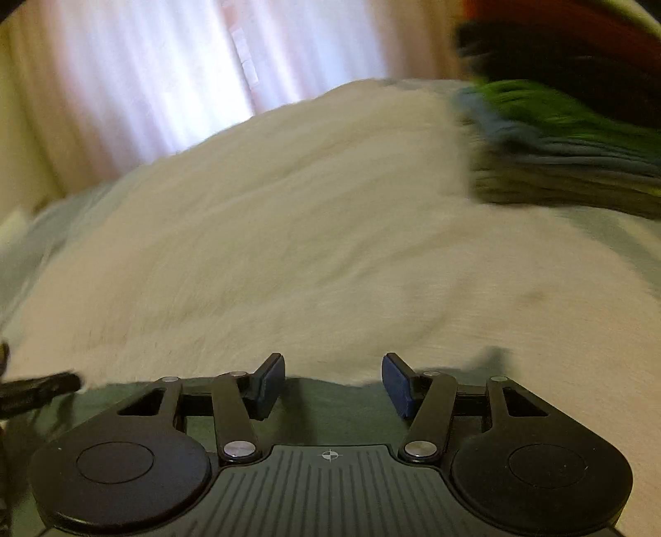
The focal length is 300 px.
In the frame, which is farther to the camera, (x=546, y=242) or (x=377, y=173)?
(x=377, y=173)

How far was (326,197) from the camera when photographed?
332 millimetres

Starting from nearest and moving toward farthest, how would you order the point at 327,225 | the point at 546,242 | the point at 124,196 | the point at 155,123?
the point at 546,242, the point at 327,225, the point at 124,196, the point at 155,123

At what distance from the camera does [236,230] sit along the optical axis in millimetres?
344

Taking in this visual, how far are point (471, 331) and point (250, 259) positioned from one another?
0.205m

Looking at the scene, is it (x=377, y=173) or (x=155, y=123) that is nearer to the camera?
(x=377, y=173)

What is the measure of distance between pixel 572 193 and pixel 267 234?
0.302 metres

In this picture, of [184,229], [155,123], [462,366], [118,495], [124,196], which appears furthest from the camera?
[155,123]

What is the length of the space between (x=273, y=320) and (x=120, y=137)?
1699 millimetres

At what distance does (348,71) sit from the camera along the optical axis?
1260 millimetres

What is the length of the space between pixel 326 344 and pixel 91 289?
41.1 centimetres

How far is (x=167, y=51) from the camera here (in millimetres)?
1046

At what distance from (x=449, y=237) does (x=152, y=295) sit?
299mm

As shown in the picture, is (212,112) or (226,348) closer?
(226,348)

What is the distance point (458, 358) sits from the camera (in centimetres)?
15.2

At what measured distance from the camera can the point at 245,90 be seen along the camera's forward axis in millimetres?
1251

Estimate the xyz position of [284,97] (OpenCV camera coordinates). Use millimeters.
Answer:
(-196, -911, 1306)

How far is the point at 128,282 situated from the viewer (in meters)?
0.346

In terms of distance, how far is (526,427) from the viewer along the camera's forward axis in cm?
5.6

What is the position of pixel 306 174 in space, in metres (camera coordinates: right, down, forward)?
(-0.024, -0.147, 0.397)

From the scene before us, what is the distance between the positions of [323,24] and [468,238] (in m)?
1.491

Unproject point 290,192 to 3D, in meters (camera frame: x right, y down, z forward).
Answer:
(-0.042, -0.113, 0.370)

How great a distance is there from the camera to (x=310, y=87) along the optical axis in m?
1.293
